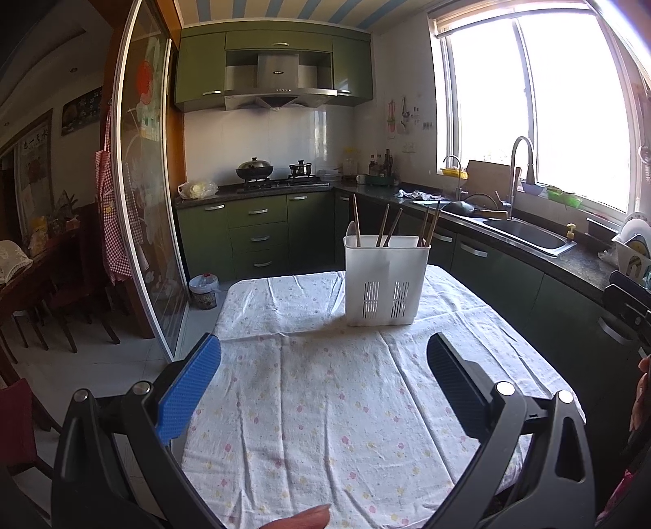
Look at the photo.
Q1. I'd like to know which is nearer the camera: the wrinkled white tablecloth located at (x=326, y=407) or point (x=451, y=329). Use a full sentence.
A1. Looking at the wrinkled white tablecloth located at (x=326, y=407) and point (x=451, y=329), the camera sits closer to the wrinkled white tablecloth located at (x=326, y=407).

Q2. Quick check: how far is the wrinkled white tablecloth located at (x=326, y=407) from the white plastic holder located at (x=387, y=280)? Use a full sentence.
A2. Measured point to point, the wrinkled white tablecloth located at (x=326, y=407) and the white plastic holder located at (x=387, y=280) are 22.5 centimeters apart.

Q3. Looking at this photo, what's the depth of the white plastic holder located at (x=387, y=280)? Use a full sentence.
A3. In camera coordinates, the white plastic holder located at (x=387, y=280) has a depth of 41.3 centimeters.

